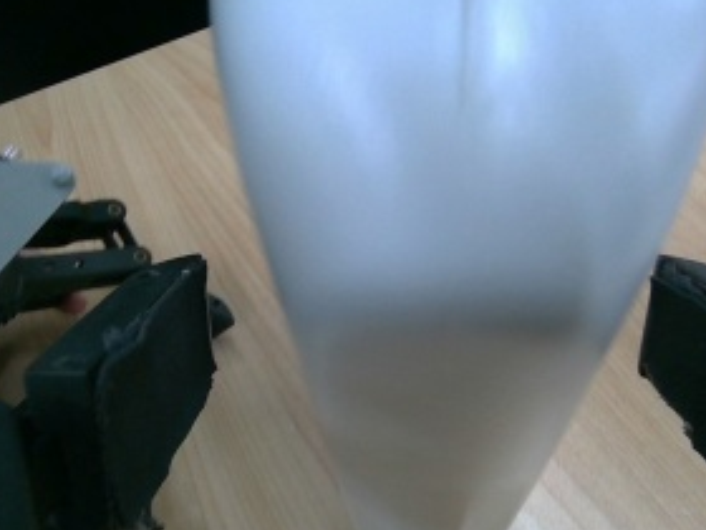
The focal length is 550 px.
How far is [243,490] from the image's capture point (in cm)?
21.5

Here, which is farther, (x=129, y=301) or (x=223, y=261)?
(x=223, y=261)

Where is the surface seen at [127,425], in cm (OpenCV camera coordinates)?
(-2.9, 2.1, 7.2)

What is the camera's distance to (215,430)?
0.230 meters

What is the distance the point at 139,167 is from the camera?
33.1 centimetres

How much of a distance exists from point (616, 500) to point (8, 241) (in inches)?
8.38

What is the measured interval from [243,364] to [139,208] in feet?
0.401

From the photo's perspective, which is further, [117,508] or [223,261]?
[223,261]

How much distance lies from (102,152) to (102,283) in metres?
0.158

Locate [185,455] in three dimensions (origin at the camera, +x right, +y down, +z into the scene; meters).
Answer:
(-0.068, 0.077, 0.225)

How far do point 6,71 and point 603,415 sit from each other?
1149 mm

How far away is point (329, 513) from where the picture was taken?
206mm

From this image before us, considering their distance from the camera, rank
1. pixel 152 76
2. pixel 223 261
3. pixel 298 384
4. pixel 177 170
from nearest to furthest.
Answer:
pixel 298 384 < pixel 223 261 < pixel 177 170 < pixel 152 76

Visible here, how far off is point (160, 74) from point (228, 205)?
5.78 inches

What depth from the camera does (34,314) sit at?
274 millimetres

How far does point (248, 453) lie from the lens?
0.731ft

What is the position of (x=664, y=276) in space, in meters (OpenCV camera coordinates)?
(0.051, 0.002, 0.088)

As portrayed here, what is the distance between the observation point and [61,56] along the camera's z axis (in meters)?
1.022

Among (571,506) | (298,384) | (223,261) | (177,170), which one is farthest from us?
(177,170)

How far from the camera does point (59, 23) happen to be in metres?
0.983

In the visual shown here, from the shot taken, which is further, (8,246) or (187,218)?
(187,218)

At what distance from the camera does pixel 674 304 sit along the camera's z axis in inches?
3.33
